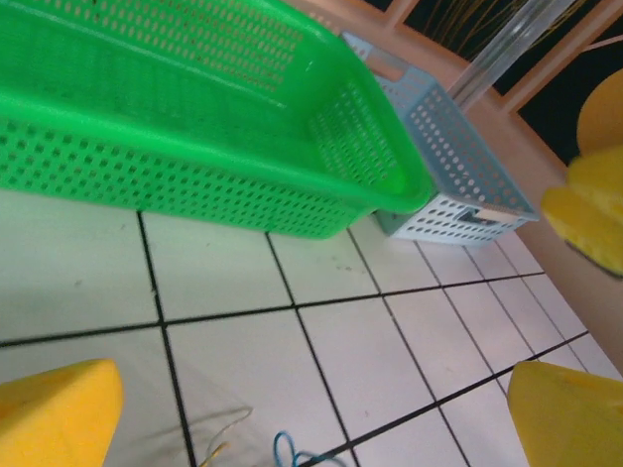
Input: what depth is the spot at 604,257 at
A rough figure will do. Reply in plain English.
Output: From the lens, the spot at 604,257 is about 9 in away.
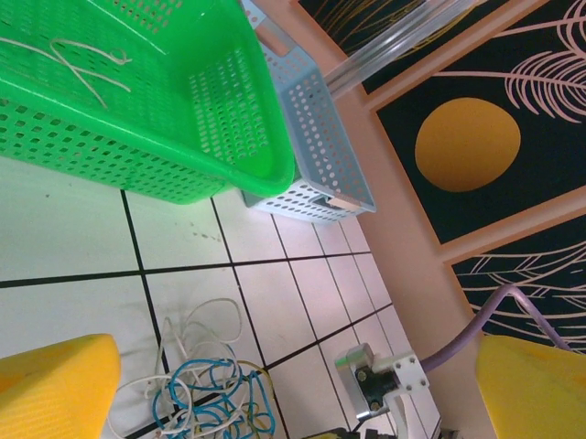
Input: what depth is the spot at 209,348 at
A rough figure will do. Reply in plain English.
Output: From the lens, the spot at 209,348 is about 11 in away.
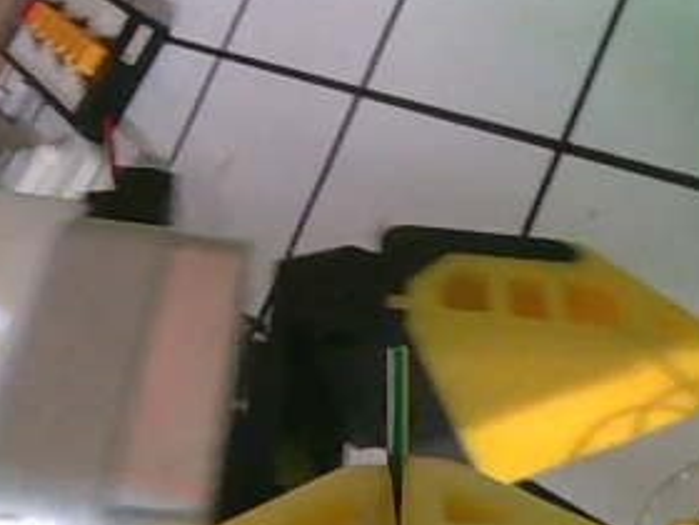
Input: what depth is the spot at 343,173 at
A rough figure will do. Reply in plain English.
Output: From the lens, the spot at 343,173 is about 15 in away.
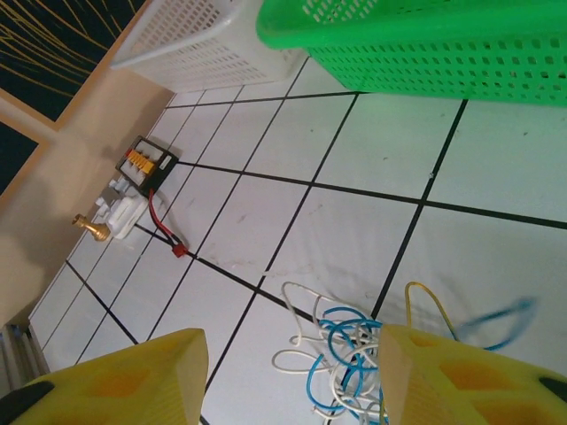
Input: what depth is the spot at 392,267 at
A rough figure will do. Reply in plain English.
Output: From the lens, the spot at 392,267 is about 9 in away.
